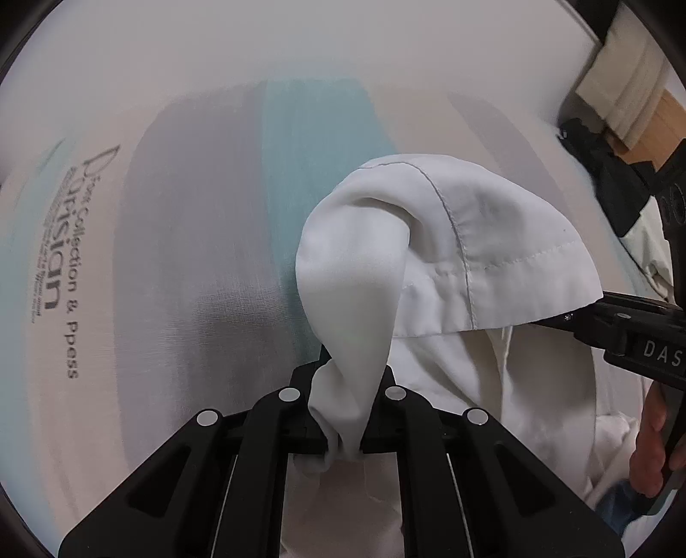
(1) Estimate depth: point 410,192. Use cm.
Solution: Approximately 9.3 cm.
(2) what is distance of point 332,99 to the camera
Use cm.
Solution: Close to 28.0 cm.
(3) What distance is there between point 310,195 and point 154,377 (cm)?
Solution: My estimate is 18.3 cm.
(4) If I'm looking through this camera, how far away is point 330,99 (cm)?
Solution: Somewhere near 28.0 cm.
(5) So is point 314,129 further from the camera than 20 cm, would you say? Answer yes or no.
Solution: Yes
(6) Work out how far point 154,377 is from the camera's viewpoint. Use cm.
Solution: Estimated at 13.2 cm.
